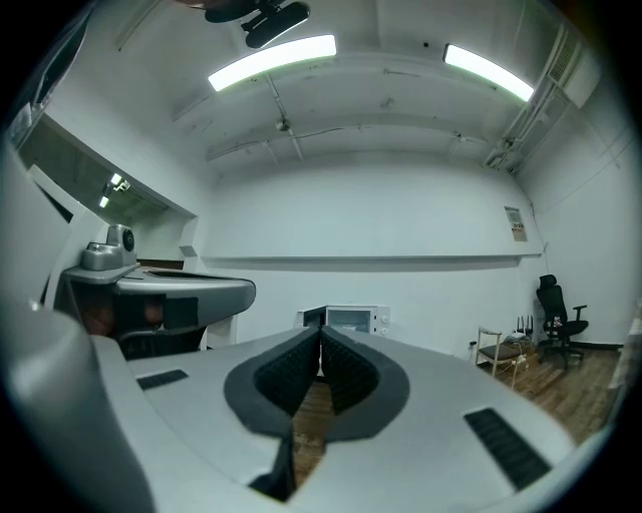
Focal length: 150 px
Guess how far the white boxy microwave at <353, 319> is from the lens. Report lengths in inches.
Close to 35.9 in.
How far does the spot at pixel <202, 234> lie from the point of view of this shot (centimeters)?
Maybe 196.6 cm.
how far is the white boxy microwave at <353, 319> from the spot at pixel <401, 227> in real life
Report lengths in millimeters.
I get 1090 mm.
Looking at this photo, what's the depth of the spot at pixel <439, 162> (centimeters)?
155.3 cm.
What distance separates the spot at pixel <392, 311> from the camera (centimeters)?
Approximately 141.1 cm.
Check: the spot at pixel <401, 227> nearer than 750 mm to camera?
no
